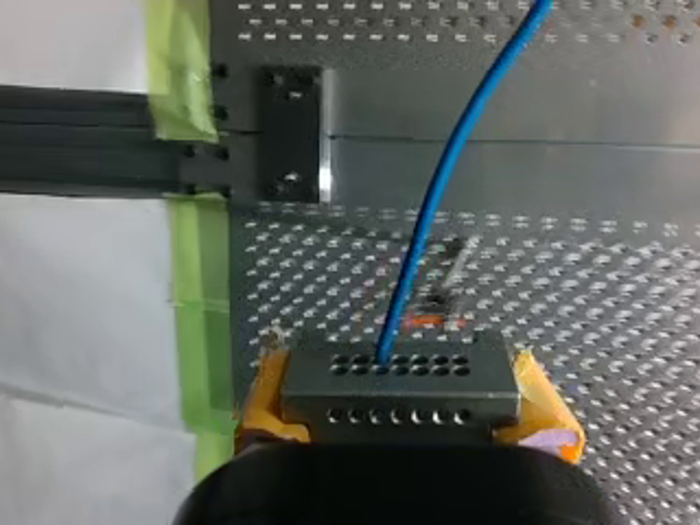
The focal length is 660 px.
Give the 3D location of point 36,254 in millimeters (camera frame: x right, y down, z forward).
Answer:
(-277, -6, 603)

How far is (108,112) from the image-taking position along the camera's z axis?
54.6 centimetres

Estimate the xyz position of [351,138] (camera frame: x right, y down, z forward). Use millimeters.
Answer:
(1, -92, 493)

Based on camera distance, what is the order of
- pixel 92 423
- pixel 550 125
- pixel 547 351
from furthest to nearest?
1. pixel 92 423
2. pixel 547 351
3. pixel 550 125

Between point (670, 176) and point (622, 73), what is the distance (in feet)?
0.250

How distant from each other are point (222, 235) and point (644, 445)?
0.369 m

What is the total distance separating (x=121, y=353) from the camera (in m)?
0.603

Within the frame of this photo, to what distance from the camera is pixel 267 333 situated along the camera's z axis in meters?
0.554

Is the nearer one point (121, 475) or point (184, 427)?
point (184, 427)

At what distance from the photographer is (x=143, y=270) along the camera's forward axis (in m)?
0.573

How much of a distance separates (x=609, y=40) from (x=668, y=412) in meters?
0.269

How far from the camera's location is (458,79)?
1.509ft

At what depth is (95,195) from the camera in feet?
1.864

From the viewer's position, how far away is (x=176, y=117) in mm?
526

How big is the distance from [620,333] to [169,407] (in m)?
0.391

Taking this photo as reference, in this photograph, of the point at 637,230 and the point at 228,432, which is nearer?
the point at 637,230

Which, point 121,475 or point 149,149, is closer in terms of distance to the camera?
point 149,149

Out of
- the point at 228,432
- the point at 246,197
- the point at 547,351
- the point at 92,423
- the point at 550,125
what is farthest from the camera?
the point at 92,423

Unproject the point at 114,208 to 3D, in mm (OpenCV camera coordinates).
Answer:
(-196, -44, 566)

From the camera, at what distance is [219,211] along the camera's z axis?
1.765ft

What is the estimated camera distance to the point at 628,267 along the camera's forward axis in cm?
45.8

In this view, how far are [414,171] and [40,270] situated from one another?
35.2cm

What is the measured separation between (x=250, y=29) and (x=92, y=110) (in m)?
0.152
